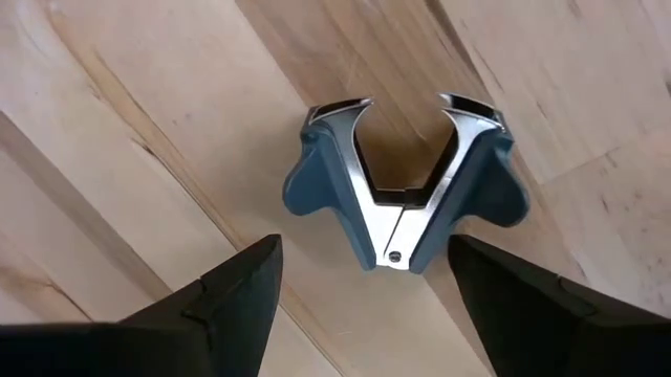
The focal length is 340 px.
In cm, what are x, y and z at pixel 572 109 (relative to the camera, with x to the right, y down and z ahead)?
(6.5, -2.2, 9.4)

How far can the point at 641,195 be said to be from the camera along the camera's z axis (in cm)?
10.1

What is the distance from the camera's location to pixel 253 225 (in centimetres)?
11.4

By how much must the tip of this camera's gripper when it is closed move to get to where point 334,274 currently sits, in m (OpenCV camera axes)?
(-0.013, 0.011, 0.010)

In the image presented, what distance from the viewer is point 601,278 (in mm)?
114

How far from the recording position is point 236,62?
0.095 meters

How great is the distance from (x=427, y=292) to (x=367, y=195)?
0.049m

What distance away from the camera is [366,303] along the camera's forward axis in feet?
0.402

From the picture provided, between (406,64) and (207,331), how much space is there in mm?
79

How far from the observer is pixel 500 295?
8.1cm

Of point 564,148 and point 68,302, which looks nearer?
point 564,148

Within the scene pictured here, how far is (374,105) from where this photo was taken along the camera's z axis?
97 mm

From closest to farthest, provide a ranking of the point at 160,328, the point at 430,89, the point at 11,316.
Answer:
1. the point at 160,328
2. the point at 430,89
3. the point at 11,316

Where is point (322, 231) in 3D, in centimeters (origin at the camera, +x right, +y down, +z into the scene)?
(-0.6, 1.4, 11.3)

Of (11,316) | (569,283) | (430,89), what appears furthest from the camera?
(11,316)

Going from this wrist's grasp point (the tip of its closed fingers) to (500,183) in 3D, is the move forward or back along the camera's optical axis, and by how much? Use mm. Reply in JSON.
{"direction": "back", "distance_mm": 20}

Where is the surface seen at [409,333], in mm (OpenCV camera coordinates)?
(25, 54, 127)

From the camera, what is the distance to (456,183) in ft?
0.298

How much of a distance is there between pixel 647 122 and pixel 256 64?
111 millimetres

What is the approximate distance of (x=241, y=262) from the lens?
0.273 ft

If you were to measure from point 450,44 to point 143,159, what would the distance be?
99 mm

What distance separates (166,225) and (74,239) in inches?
1.43

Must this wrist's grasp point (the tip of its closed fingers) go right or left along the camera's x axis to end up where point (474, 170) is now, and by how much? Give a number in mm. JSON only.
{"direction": "right", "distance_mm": 24}

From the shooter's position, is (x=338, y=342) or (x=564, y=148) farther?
(x=338, y=342)

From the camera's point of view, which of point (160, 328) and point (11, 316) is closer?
point (160, 328)

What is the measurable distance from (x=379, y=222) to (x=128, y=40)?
0.288 ft

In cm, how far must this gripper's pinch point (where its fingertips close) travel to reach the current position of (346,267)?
1.5
